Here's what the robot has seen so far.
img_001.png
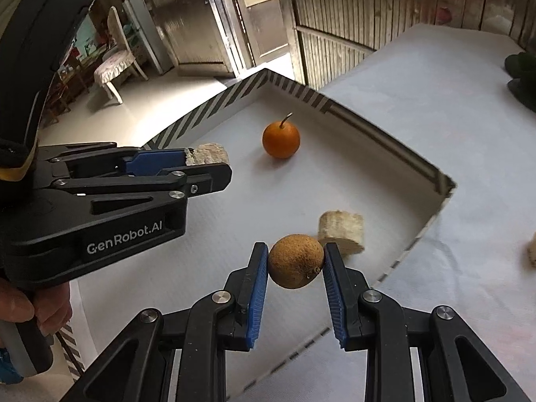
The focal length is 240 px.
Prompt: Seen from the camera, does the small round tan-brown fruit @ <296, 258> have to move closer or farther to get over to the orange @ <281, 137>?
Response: farther

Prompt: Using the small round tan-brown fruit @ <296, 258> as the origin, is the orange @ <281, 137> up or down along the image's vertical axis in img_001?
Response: up

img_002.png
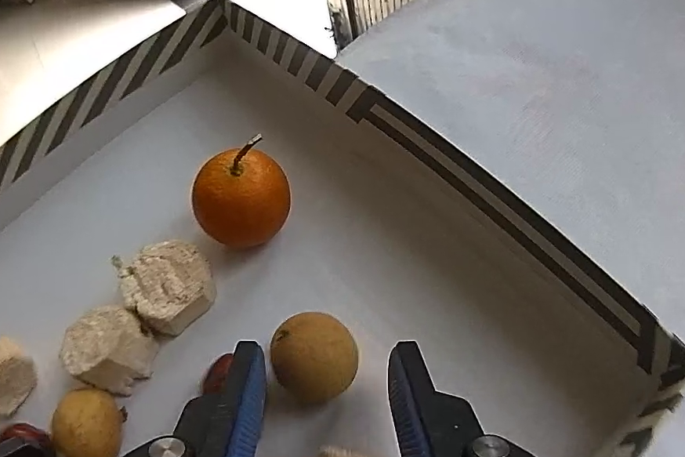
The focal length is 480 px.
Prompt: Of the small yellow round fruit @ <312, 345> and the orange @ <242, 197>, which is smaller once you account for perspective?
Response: the small yellow round fruit

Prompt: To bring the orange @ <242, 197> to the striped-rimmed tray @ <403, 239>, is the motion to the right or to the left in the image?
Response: right

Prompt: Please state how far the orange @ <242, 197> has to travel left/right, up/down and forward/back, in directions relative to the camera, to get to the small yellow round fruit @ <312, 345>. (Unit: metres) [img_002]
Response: 0.02m right / 0.04m down / 0.02m back

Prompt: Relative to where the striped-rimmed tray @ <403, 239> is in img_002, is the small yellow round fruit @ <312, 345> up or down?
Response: down

